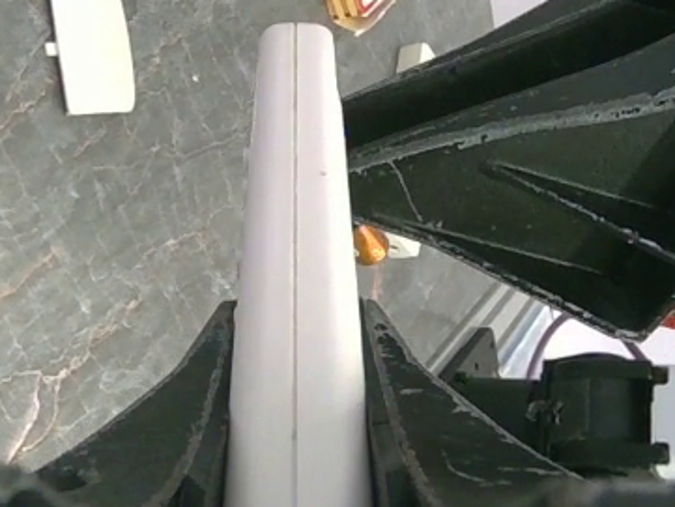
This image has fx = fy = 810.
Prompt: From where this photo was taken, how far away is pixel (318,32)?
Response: In camera coordinates, pixel (318,32) has a depth of 16.4 cm.

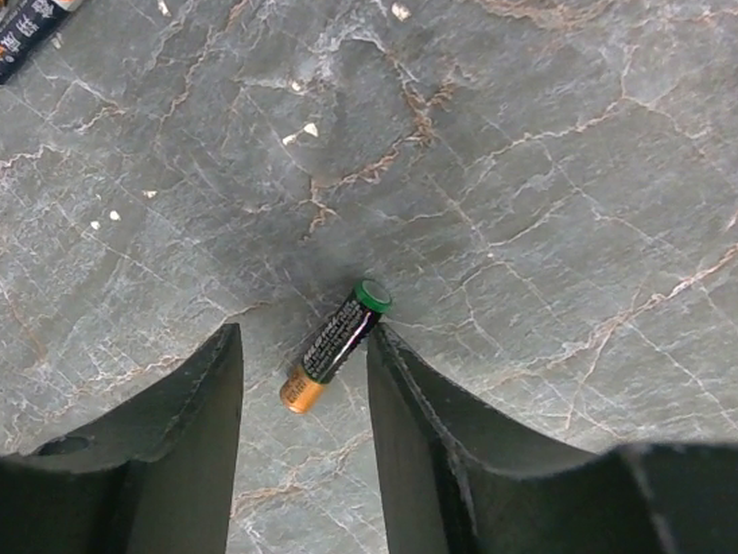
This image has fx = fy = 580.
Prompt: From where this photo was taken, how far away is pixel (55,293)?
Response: In camera coordinates, pixel (55,293) has a depth of 16.6 cm.

